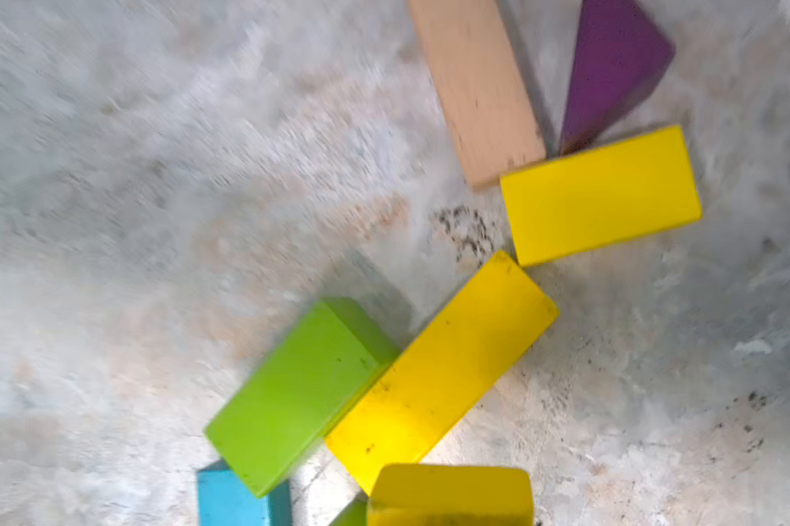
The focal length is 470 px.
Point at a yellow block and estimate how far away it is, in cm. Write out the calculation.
Position in the image: (601, 196)
Edge pixels: (509, 222), (691, 171)
Apparent size = √((691 - 509)² + (222 - 171)²) = 189 px
Real size ≈ 6.0 cm
Depth = focal length · real size / apparent size = 470 · 6.0 / 189 = 14.9 cm
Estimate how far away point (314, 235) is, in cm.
18.5
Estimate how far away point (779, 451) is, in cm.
15.9
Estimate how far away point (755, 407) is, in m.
0.16
